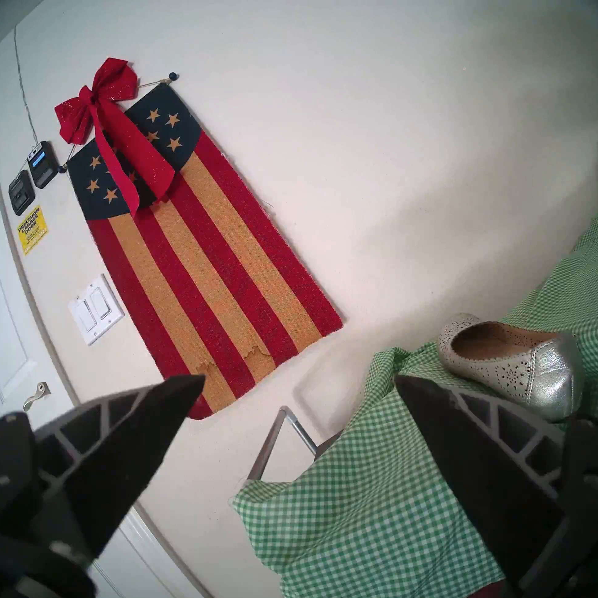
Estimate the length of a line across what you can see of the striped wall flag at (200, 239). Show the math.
Physical size ≈ 33.3 cm
Edge pixels: (120, 296), (256, 201)
Size in the image = √((256 - 120)² + (296 - 201)²) = 166 px
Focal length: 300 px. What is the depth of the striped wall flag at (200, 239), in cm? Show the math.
Distance from the camera = focal length · physical size / size in the image = 300 · 33.3 / 166 = 60.2 cm
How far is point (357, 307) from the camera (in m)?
0.53
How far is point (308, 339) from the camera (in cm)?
52.0
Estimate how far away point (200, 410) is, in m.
0.51
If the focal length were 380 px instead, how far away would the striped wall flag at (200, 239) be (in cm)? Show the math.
Distance from the camera = focal length · physical size / size in the image = 380 · 33.3 / 166 = 76.2 cm
